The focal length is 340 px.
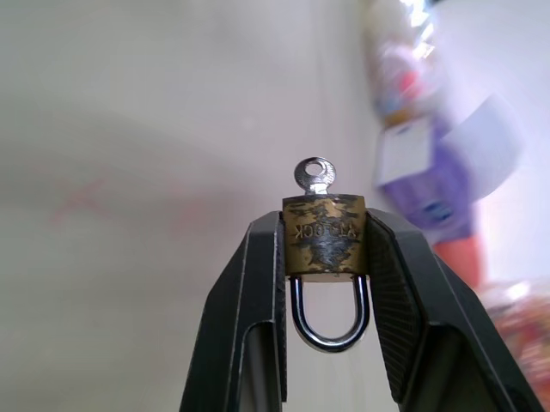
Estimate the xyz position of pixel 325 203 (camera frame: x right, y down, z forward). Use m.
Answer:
(0.015, -0.001, 0.090)

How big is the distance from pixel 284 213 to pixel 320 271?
19 millimetres

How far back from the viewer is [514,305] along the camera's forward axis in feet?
1.19

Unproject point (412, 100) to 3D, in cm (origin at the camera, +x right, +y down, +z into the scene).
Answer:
(15.5, -11.6, 36.8)

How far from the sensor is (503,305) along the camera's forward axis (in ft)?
1.21

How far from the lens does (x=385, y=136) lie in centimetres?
37.6

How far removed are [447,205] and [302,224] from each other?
0.31 meters

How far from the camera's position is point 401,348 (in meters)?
0.07

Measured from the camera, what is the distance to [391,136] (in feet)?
1.21

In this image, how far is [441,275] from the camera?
0.06 metres

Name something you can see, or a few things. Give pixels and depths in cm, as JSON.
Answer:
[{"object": "silvery shackle", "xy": [297, 305], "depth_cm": 8.6}, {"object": "thin silvery key", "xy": [315, 174], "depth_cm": 10.1}]

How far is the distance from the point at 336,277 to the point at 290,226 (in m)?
0.02

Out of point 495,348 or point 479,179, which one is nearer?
point 495,348

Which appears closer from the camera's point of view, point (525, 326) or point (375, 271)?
point (375, 271)

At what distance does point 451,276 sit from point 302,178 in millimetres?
50

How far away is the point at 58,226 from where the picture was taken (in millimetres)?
116

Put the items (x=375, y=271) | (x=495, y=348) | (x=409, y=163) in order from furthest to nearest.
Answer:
(x=409, y=163)
(x=375, y=271)
(x=495, y=348)

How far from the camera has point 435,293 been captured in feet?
0.20
